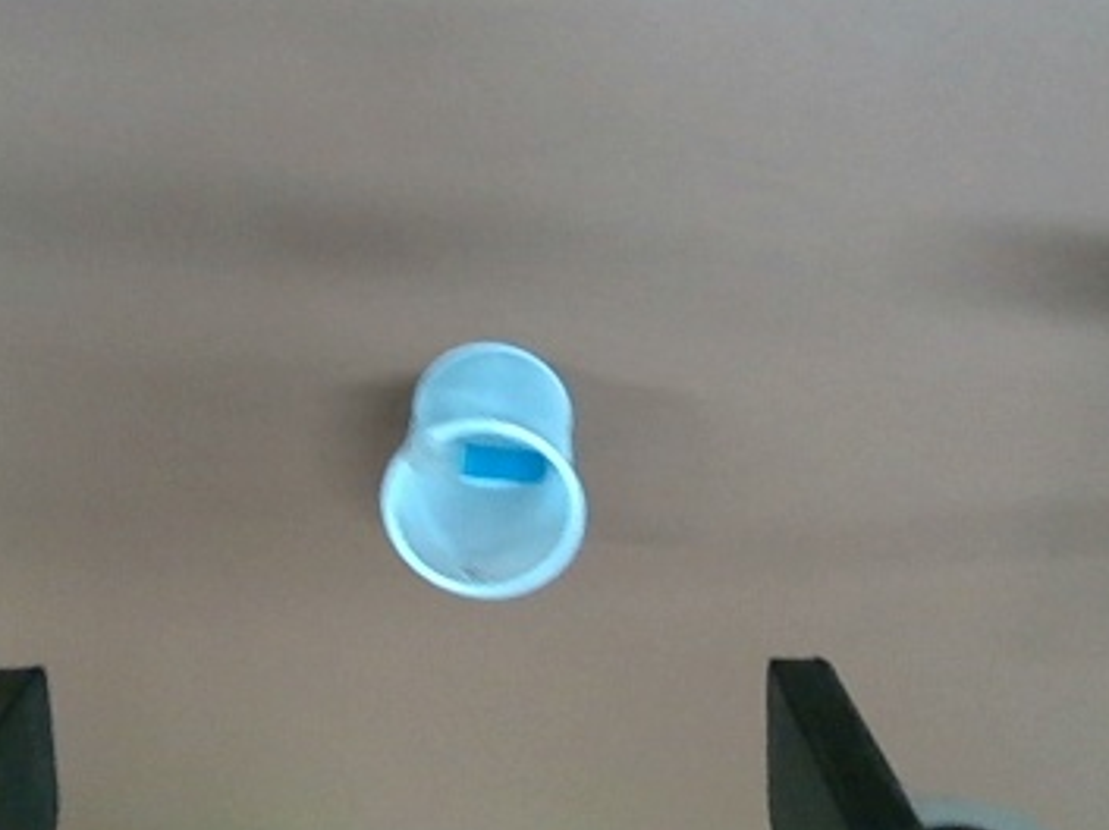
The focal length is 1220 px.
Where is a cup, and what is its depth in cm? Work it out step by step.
Position in the image: (479, 501)
Edges: (483, 344), (483, 598)
Apparent span = 598 − 344 = 254 px
Physical span ≈ 12.9 cm
Distance from the camera = focal length × physical span / apparent span = 1220 × 12.9 / 254 = 62.0 cm
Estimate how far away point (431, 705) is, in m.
0.700
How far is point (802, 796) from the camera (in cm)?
13.2
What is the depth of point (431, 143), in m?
0.608
